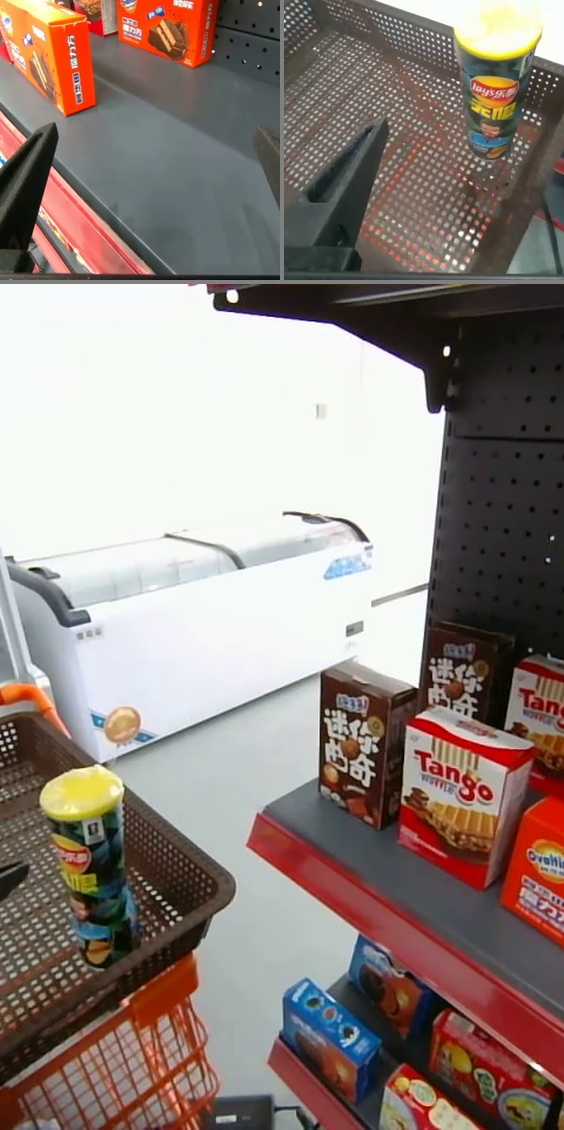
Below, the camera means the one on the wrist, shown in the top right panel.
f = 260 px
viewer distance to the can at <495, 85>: 21.7cm
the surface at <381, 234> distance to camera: 36.1cm
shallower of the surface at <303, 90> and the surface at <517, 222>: The surface at <517, 222>
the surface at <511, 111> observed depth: 25.3cm
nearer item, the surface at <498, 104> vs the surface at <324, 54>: The surface at <498, 104>
